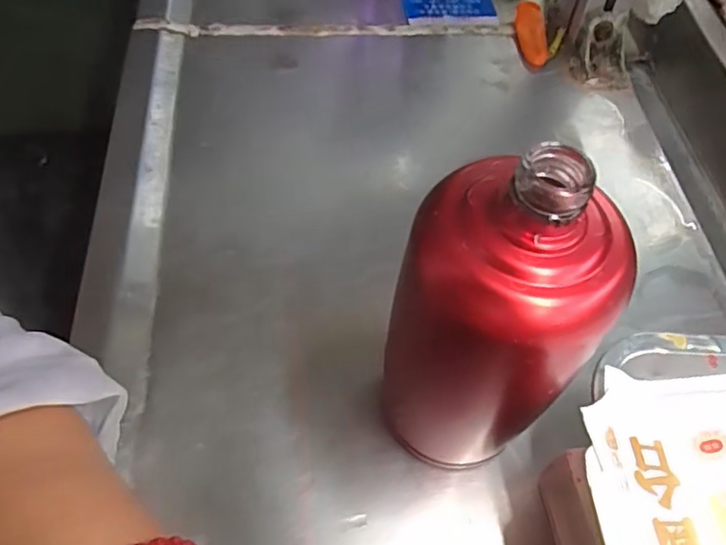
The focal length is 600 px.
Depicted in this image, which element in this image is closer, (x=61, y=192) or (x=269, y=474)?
(x=269, y=474)

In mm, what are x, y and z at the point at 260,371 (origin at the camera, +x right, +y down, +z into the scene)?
(-60, 58, 352)

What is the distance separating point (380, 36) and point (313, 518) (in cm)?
41.4

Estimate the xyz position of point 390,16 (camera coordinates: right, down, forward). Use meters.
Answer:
(0.026, -0.246, 0.580)

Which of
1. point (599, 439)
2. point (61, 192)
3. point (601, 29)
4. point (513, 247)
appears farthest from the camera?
point (61, 192)

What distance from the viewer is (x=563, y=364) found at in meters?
0.227

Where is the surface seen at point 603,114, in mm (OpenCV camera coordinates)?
(198, -130, 497)

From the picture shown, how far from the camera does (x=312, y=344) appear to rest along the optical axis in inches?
14.48

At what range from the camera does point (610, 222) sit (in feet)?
0.698

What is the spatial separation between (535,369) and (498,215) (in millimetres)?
62

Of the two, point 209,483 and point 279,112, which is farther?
point 279,112

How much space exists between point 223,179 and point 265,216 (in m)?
0.067

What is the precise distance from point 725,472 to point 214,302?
0.959ft

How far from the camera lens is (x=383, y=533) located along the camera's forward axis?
30.5 cm

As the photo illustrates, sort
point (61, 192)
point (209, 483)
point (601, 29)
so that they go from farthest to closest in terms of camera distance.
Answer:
point (61, 192) > point (601, 29) > point (209, 483)

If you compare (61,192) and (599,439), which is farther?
(61,192)

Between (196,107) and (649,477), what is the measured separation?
456 millimetres

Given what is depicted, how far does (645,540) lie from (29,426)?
0.260 metres

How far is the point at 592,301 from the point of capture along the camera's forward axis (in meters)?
0.205

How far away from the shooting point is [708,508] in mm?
268

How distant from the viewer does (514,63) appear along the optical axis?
20.89 inches

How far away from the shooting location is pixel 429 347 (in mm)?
260

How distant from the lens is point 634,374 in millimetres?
296
